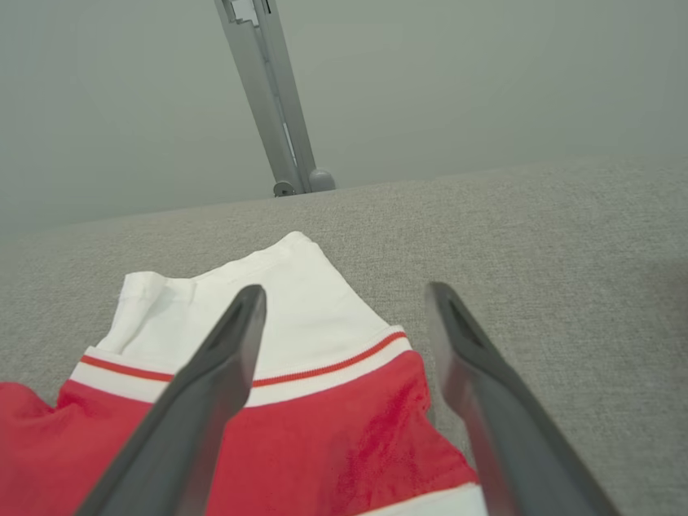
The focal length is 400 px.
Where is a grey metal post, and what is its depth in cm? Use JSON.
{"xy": [257, 77], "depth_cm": 56.6}
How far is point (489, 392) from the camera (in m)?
0.073
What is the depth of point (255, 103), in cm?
59.1
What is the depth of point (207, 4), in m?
0.509
